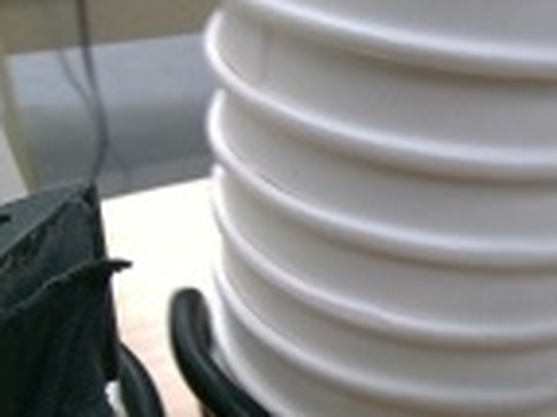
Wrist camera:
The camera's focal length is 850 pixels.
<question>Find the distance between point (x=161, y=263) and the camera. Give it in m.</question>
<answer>0.417 m</answer>
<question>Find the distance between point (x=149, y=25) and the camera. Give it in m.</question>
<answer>1.612 m</answer>
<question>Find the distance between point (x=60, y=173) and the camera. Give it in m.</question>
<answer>1.826 m</answer>
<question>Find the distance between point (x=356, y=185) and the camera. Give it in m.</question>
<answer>0.118 m</answer>
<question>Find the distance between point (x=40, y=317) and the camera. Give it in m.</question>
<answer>0.082 m</answer>
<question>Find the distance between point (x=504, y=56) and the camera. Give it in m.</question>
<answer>0.101 m</answer>
